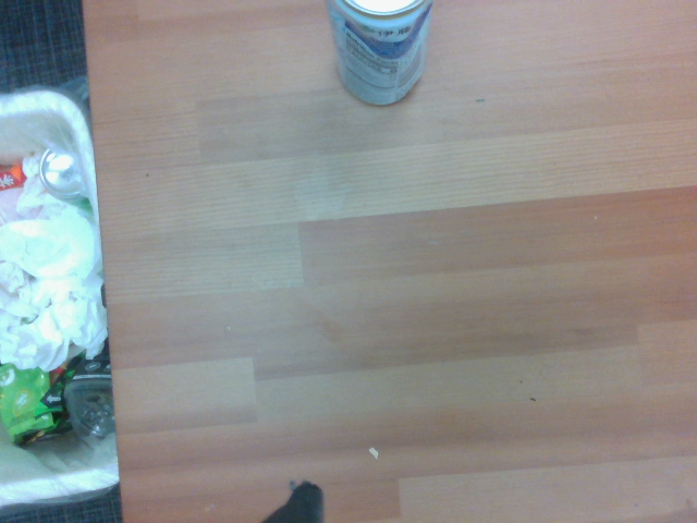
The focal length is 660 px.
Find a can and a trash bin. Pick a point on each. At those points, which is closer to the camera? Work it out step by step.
Can: pixel (379, 48), depth ≈ 34.7 cm
Trash bin: pixel (53, 482), depth ≈ 91.2 cm
Compare the depths: 34.7 < 91.2
Answer: can
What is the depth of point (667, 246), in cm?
44.1
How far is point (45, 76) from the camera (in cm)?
113.6
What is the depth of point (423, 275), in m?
0.442
